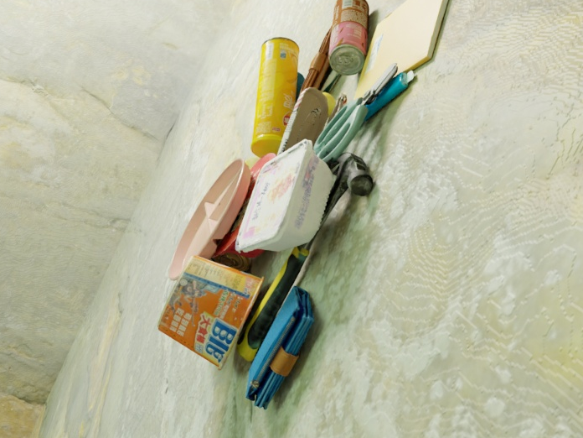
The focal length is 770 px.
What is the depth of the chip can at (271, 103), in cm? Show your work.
Edge pixels: (283, 37), (270, 153)
Actual span across the view ≈ 20.0 cm
Span in the image = √((283 - 270)² + (153 - 37)²) = 117 px
Depth = focal length · actual span / span in the image = 770 · 20.0 / 117 = 131.6 cm
